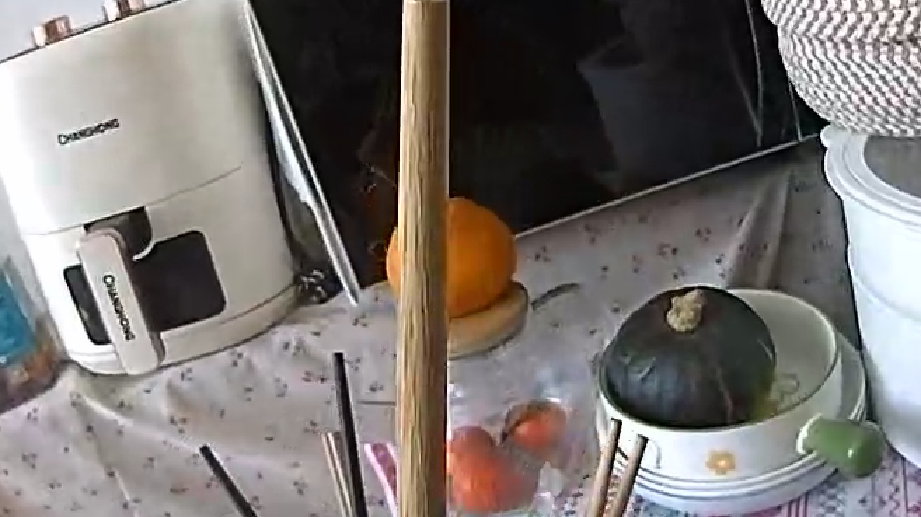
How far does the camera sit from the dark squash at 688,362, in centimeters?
46.5 centimeters
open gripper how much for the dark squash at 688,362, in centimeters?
10.1 centimeters
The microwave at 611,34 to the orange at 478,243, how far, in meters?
0.204 meters
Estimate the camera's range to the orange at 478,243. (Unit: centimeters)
51.2 centimeters
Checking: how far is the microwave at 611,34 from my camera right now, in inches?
23.0 inches
